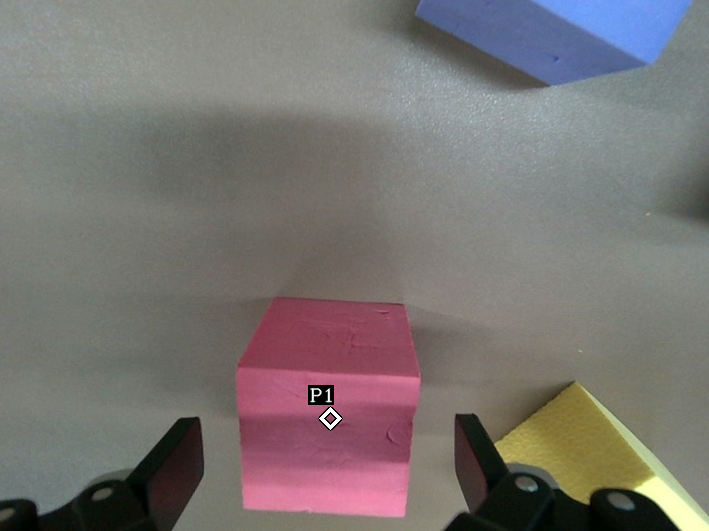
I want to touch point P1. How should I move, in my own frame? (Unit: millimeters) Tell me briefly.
2 mm to the right, 11 mm up and 19 mm back from the fingertips.
